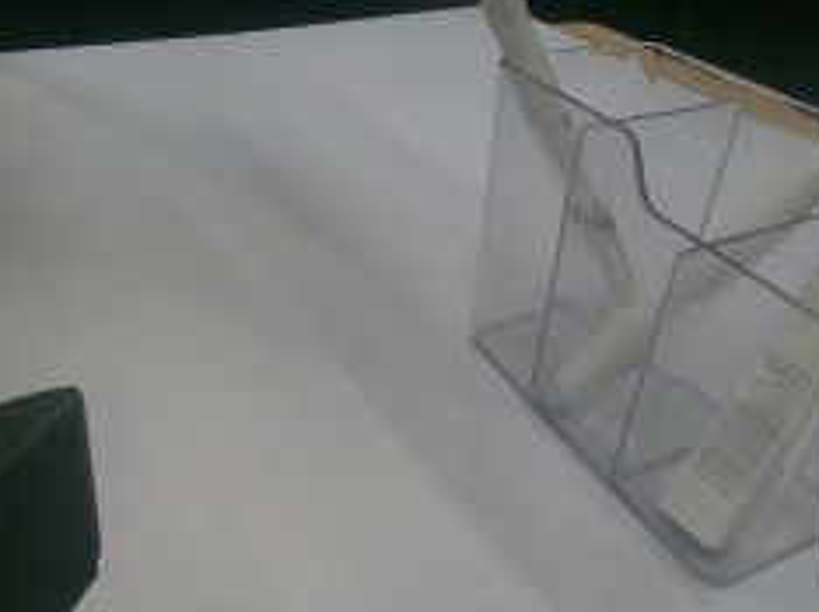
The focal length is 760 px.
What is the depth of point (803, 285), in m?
0.207
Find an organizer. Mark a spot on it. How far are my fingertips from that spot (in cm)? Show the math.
Where the fingertips would meet: at (437, 407), depth ~ 11.2 cm
Organizer: at (631, 152), depth ~ 18.1 cm
Forward = object depth - fingertip depth = 18.1 - 11.2 = 6.9 cm
Right of the fingertips ~ 5.2 cm
Down from the fingertips ~ -5.7 cm
Total distance = sqrt(forward**2 + right**2 + down**2) = sqrt(6.9**2 + 5.2**2 + (-5.7)**2) = 10.4 cm
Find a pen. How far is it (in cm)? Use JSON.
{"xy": [505, 5], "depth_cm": 21.1}
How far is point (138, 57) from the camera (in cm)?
52.6
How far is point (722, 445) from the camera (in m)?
0.181
